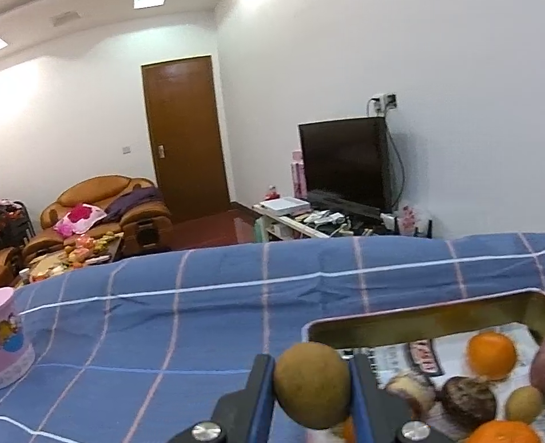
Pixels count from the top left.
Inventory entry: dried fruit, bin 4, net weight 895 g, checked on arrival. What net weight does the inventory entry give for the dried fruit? 895 g
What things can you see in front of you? I can see a round brown fruit between the gripper's fingers, a tin holding more round fruits, a blue checked cloth, a television, a wooden door and a brown leather armchair.
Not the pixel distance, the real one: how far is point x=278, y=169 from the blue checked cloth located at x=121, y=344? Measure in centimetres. 282 centimetres
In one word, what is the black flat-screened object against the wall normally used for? Watching
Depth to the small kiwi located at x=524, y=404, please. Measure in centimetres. 14 centimetres
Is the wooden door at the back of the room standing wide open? No, it's closed.
